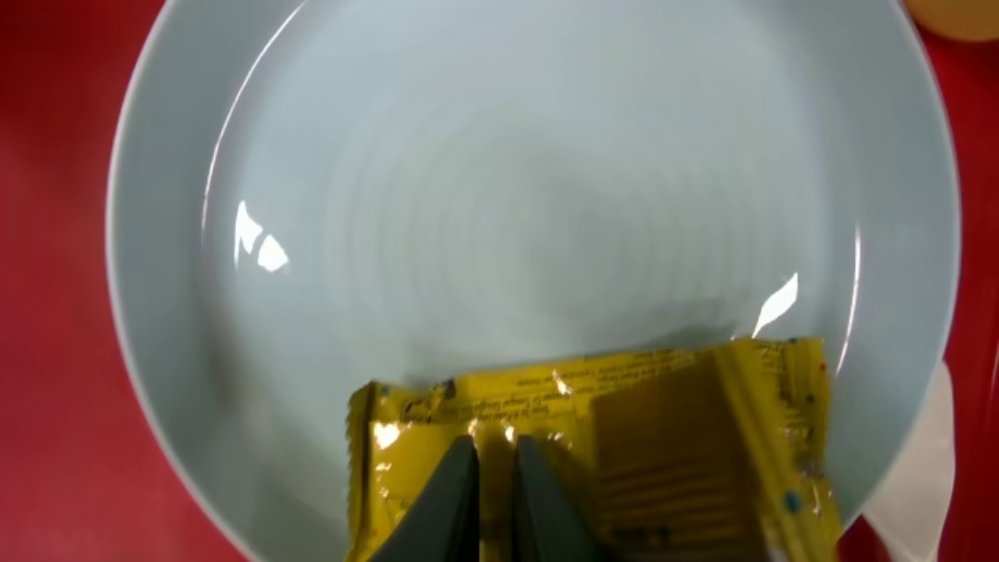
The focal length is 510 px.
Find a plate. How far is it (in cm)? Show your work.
Pixel: (445, 188)
Edge pixels: (111, 280), (954, 280)
Apparent span = 954 - 111 = 843 px
Physical span: about 18.3 cm
Depth = focal length * physical span / apparent span = 510 * 18.3 / 843 = 11.1 cm
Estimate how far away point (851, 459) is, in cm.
12.2
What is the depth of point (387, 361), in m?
0.121
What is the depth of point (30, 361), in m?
0.112
